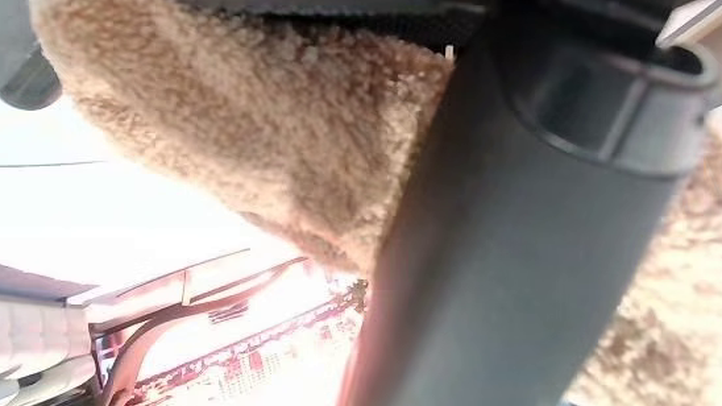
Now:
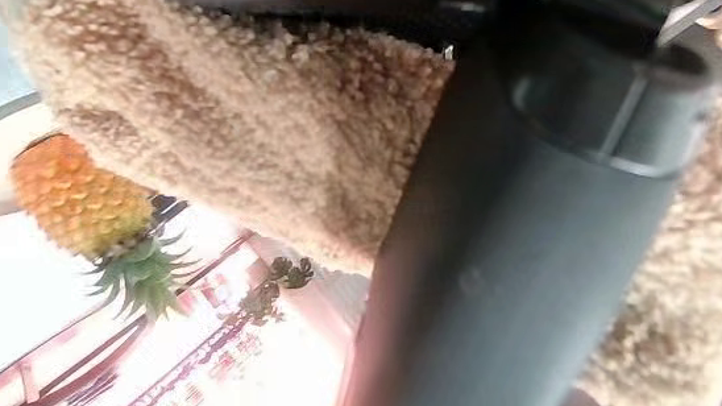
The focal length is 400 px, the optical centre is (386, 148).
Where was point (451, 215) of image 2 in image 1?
on the gripper
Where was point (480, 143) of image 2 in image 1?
on the gripper
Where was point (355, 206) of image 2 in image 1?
moved
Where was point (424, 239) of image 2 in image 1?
on the gripper
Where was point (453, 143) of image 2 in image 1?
on the gripper
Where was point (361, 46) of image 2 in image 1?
moved
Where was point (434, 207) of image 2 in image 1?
on the gripper
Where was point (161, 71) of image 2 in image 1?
moved
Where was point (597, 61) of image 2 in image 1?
on the gripper
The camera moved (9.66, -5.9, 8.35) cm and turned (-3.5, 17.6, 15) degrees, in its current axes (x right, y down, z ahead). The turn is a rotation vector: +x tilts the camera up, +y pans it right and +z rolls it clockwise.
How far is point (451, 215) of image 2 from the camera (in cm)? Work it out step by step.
Match in image 1: it moves with the camera, so can't triangulate
Depth ≈ 6.2 cm
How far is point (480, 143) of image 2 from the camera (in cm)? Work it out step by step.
Match in image 1: it moves with the camera, so can't triangulate
Depth ≈ 5.9 cm
